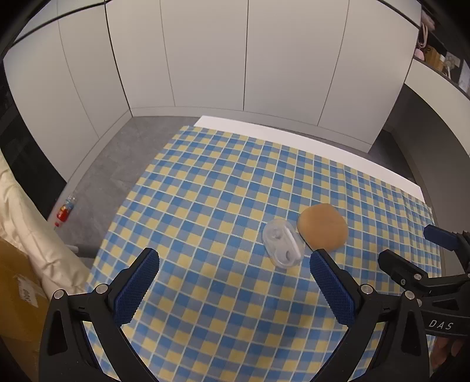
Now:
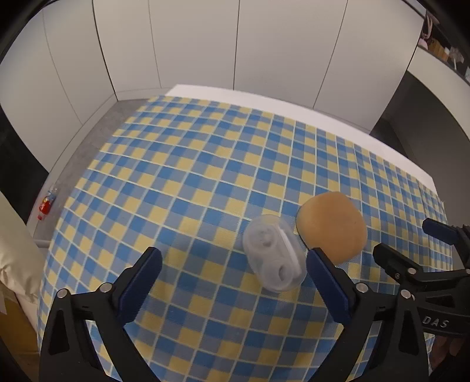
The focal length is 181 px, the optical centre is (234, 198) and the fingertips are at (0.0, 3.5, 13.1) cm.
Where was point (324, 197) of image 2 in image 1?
[317, 207]
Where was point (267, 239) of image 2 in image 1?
[278, 234]
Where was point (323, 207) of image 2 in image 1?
[316, 214]
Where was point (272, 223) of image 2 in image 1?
[281, 224]
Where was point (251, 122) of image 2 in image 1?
[265, 152]
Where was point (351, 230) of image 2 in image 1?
[335, 229]
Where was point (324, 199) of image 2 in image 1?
[316, 208]
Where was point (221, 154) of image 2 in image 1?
[244, 178]
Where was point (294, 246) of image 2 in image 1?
[296, 240]
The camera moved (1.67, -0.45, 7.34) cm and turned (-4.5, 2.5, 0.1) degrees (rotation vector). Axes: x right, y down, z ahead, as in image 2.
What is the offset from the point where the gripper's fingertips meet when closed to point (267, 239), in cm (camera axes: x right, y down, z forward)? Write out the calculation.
Same point in image 1: (278, 234)
Lens distortion: small
Corrected for the turn = (278, 234) rotated by (4.5, -2.5, -0.1) degrees = (269, 219)
Disparity in y = 219 − 239 = -20 px
Pixels from centre = 219 − 198 = 21 px
Depth = (focal length × move down − pixels from centre × move ahead) / disparity = (181 × (-0.45) − 21 × 7.34) / (-20) = (-81.45 − 154.14) / (-20) = -235.59 / (-20) = 11.8 cm
Right of the camera ≈ 2.3 cm
Down from the camera ≈ 2.8 cm
From the fingertips = (right, down, depth) − fingertips = (2.3, 2.8, 11.8) − (0.0, 3.5, 13.1) = (2.3, -0.7, -1.3) cm
Is that point where the fingertips would close? maybe
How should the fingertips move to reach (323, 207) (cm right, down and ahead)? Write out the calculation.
Same point in image 1: (316, 214)
Lens distortion: too large to triangulate
Estimated depth ≈ 13.5 cm
Right of the camera ≈ 7.4 cm
Down from the camera ≈ 0.7 cm
From the fingertips = (right, down, depth) − fingertips = (7.4, 0.7, 13.5) − (0.0, 3.5, 13.1) = (7.4, -2.8, 0.4) cm
Is that point where the fingertips would close? no
